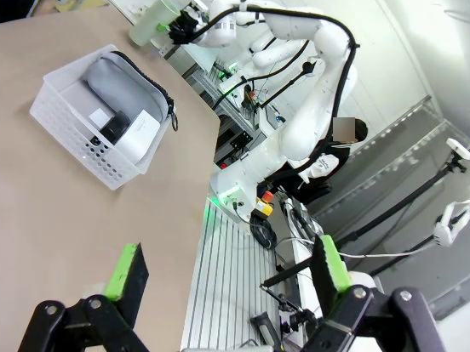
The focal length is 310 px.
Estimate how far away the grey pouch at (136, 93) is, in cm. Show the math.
Real size ≈ 8.6 cm
Opposite edges: (121, 110), (149, 79)
Size in the image = √((149 - 121)² + (110 - 79)²) = 42 px
Depth = focal length · real size / size in the image = 310 · 8.6 / 42 = 63.5 cm
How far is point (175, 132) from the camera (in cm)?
81.0
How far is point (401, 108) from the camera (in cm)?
322.1
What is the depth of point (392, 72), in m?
3.02
